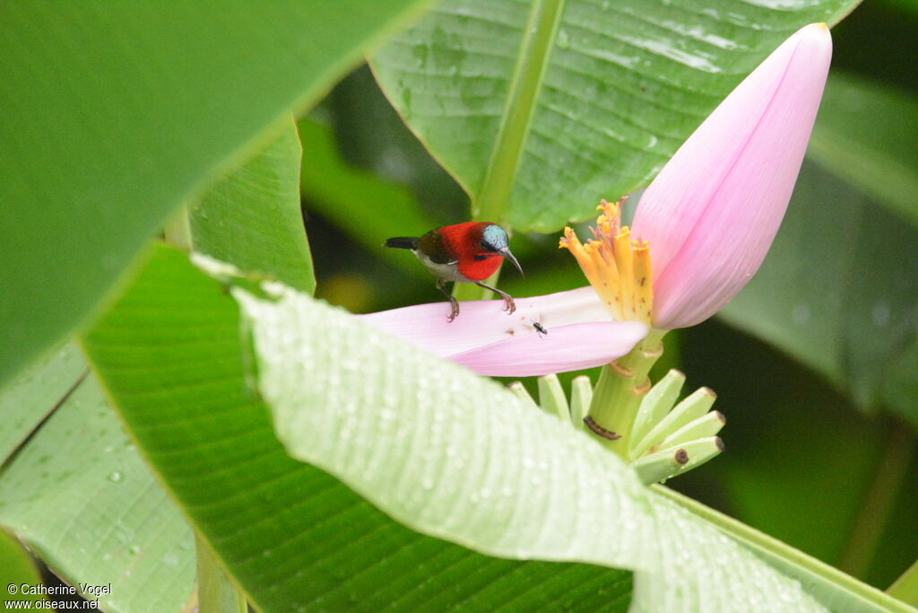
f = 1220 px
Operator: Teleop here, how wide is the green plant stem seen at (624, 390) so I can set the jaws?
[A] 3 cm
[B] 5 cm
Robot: A
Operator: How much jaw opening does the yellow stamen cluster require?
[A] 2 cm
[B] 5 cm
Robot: B
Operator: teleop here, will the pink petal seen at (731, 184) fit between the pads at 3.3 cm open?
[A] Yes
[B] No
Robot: B
